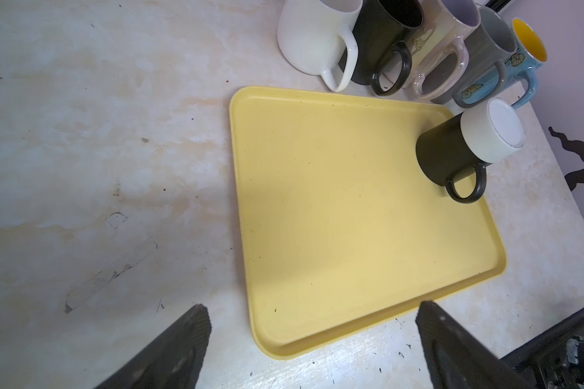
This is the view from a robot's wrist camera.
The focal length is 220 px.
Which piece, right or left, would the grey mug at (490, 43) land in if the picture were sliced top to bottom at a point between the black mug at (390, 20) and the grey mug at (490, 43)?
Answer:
right
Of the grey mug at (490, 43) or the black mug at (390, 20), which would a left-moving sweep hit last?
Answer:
the black mug
